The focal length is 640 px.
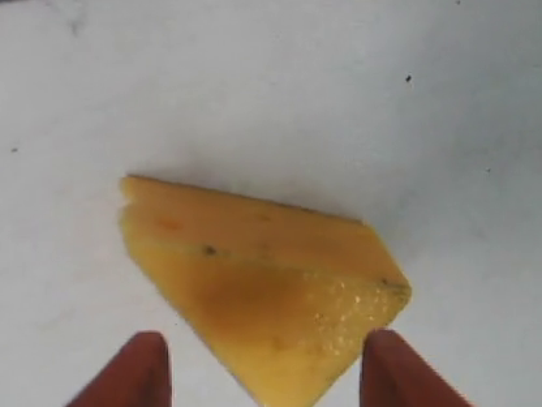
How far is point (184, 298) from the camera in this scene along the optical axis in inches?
5.42

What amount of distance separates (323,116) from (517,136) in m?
0.059

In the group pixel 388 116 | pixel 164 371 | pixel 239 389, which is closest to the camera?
pixel 164 371

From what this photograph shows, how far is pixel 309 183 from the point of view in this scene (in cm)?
17.1

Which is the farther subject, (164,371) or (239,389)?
(239,389)

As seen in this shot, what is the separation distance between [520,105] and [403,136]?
35mm

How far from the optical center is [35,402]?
0.581ft

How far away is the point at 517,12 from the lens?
16.6 cm

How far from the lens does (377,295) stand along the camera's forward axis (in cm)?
14.9

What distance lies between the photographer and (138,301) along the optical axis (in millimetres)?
172

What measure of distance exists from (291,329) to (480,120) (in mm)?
79

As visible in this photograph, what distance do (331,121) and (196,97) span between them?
0.036 metres

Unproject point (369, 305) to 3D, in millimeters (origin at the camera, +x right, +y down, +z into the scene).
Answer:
(23, 24, 150)

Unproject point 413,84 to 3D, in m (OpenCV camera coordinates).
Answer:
(0.037, -0.031, 0.167)

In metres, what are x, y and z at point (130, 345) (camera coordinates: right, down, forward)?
(-0.024, 0.024, 0.108)

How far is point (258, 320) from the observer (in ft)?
0.476

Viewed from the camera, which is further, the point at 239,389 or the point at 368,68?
the point at 239,389

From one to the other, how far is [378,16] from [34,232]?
99 millimetres

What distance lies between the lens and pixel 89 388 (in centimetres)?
9.3

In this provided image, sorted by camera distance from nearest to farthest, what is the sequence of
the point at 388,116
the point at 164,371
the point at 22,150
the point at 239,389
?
the point at 164,371, the point at 22,150, the point at 388,116, the point at 239,389

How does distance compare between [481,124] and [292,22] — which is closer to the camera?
[292,22]

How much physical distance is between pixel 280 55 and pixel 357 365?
10.5 cm

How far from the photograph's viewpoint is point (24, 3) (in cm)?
13.5
